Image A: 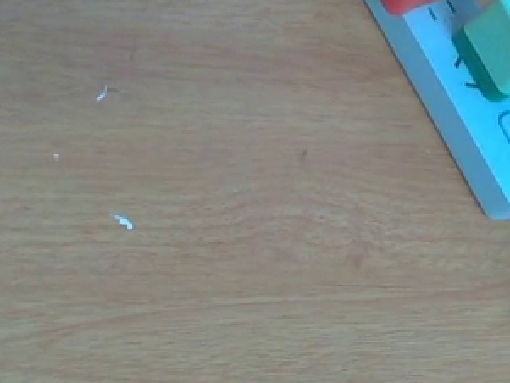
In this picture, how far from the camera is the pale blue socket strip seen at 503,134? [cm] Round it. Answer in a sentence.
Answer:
The distance between the lens and the pale blue socket strip seen at 503,134 is 32 cm.
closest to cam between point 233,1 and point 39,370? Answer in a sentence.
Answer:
Between point 39,370 and point 233,1, the nearer to the camera turns out to be point 39,370.
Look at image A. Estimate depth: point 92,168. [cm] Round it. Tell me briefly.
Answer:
The distance from the camera to point 92,168 is 30 cm.
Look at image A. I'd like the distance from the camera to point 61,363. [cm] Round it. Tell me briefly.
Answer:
The distance between the lens and point 61,363 is 28 cm.
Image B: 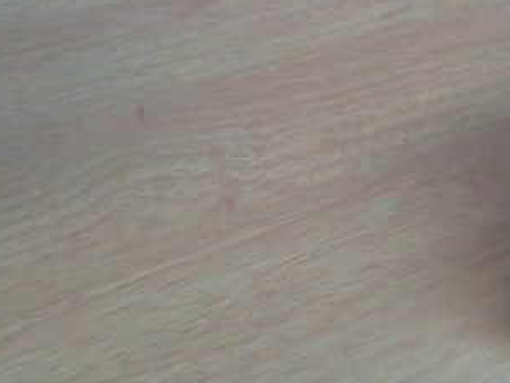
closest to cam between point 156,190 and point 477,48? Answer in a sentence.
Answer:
Comparing point 156,190 with point 477,48, the nearer to the camera is point 156,190.
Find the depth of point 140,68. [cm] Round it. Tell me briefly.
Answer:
Looking through the camera, point 140,68 is about 31 cm away.
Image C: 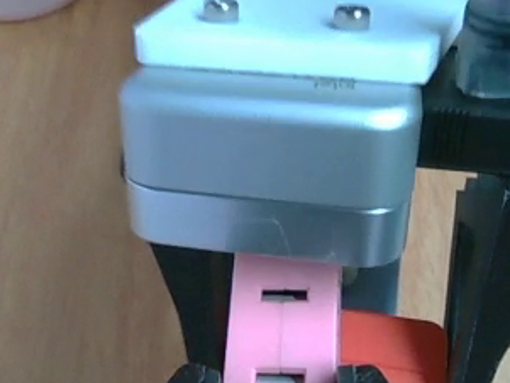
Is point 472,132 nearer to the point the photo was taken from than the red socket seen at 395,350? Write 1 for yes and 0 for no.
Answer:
1
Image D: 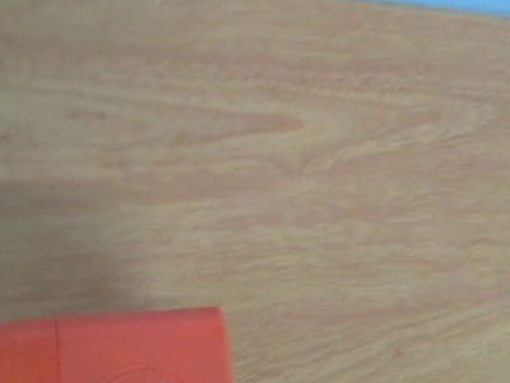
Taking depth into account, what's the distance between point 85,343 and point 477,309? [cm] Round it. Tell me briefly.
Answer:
The distance from point 85,343 to point 477,309 is 19 cm.
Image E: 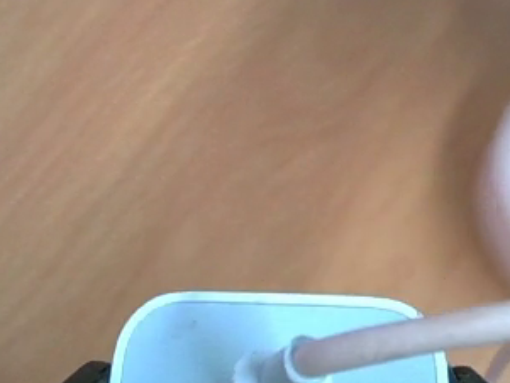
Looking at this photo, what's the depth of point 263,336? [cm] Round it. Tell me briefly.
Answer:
The z-distance from the camera to point 263,336 is 9 cm.
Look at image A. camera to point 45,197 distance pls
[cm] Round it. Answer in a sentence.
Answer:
By my estimate, point 45,197 is 30 cm from the camera.
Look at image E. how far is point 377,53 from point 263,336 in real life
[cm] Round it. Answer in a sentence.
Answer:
Measured in 3D, the distance from point 263,336 to point 377,53 is 20 cm.
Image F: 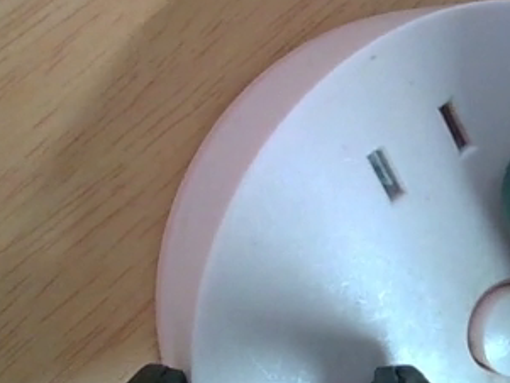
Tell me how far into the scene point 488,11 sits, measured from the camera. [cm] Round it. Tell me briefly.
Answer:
Point 488,11 is at a depth of 9 cm.
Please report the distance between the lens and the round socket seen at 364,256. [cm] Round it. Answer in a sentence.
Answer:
The distance from the camera to the round socket seen at 364,256 is 9 cm.
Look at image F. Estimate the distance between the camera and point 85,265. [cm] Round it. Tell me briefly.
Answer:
Point 85,265 lies at roughly 11 cm from the camera.
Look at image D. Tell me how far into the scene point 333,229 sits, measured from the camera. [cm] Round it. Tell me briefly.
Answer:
Looking through the camera, point 333,229 is about 27 cm away.
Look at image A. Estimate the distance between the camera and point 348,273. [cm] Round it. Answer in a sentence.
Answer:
Relative to the camera, point 348,273 sits at a depth of 32 cm.
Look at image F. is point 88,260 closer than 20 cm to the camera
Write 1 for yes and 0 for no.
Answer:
1
